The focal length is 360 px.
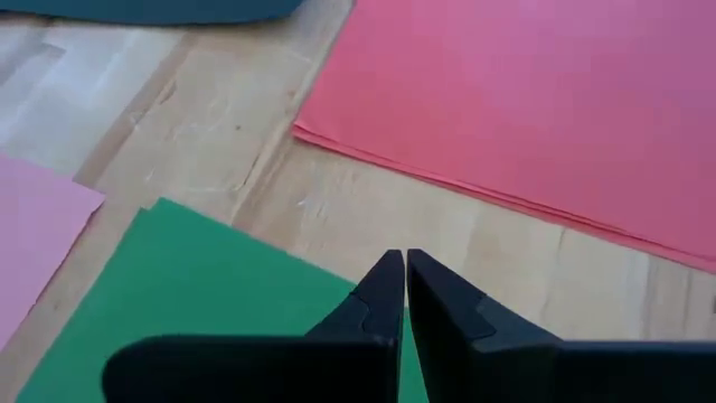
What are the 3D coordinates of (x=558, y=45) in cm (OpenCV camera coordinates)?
(13.3, -10.7, 24.1)

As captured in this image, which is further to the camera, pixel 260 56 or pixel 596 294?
pixel 260 56

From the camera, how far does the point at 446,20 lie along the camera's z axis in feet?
0.831

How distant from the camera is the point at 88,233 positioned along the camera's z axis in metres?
0.210

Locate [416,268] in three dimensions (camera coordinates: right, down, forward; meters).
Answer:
(0.014, 0.015, 0.089)

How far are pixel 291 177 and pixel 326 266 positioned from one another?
59 millimetres

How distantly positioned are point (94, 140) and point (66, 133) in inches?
0.85

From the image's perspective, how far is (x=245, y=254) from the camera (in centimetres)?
20.1

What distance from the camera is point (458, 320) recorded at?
6.3 cm

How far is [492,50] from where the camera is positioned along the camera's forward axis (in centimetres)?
24.2

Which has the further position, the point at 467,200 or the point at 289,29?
the point at 289,29

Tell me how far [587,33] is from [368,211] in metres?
0.195

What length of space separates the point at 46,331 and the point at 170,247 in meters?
0.075

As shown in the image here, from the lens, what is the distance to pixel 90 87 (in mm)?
250

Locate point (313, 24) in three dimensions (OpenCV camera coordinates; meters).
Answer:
(-0.034, -0.131, 0.260)

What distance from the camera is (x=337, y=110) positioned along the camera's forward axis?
0.758 feet

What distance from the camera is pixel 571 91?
0.747 feet

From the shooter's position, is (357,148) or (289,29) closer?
(357,148)

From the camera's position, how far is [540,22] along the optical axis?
9.78 inches

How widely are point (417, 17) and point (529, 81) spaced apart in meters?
0.090

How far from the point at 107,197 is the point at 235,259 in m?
0.093
